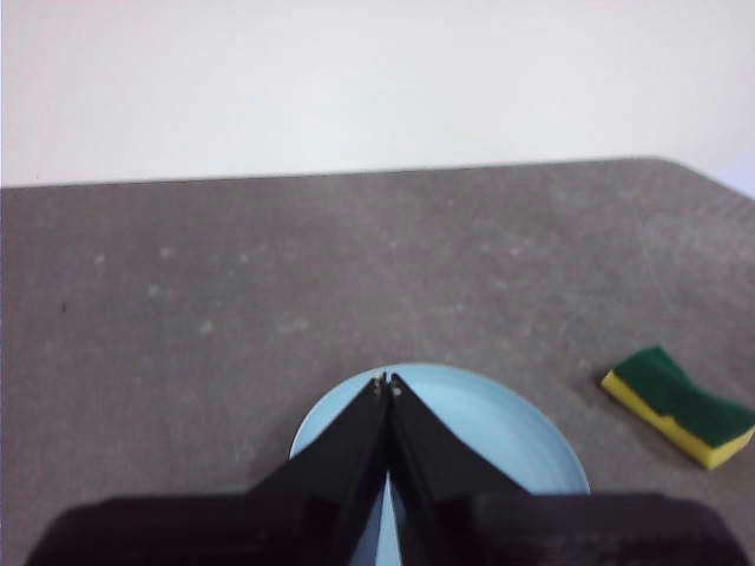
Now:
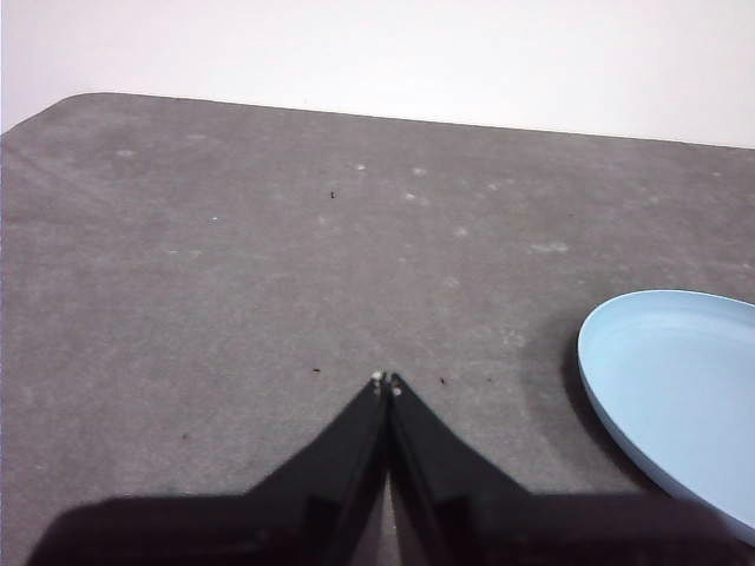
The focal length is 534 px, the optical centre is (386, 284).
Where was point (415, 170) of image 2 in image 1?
[163, 251]
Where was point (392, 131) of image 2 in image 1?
[140, 200]
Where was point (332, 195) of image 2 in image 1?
[63, 307]
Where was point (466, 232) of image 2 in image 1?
[211, 326]
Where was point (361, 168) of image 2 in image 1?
[101, 260]
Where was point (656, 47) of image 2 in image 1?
[385, 92]
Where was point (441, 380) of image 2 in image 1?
hidden
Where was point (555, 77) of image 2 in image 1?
[300, 126]
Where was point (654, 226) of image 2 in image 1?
[389, 278]
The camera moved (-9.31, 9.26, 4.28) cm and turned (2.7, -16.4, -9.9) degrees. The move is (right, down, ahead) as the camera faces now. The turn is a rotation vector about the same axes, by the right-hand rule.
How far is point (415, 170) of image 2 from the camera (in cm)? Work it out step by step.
In image 1: (163, 251)
Lens distortion: small
Corrected for the turn = (163, 251) rotated by (-2.7, 16.4, 9.9) degrees = (333, 255)
Parallax in y = 255 − 170 = 85 px
Pixels from centre = 255 − 284 = -29 px
Depth = (focal length × move down − pixels from centre × move ahead) / parallax = (534 × 9.26 − (-29) × 4.28) / 85 = (4944.84 − (-124.12)) / 85 = 5068.96 / 85 = 59.6 cm
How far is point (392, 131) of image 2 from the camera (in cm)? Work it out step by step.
In image 1: (140, 200)
Lens distortion: small
Corrected for the turn = (140, 200) rotated by (-2.7, 16.4, 9.9) degrees = (322, 206)
Parallax in y = 206 − 131 = 75 px
Pixels from centre = 206 − 284 = -78 px
Depth = (focal length × move down − pixels from centre × move ahead) / parallax = (534 × 9.26 − (-78) × 4.28) / 75 = (4944.84 − (-333.84)) / 75 = 5278.68 / 75 = 70.4 cm
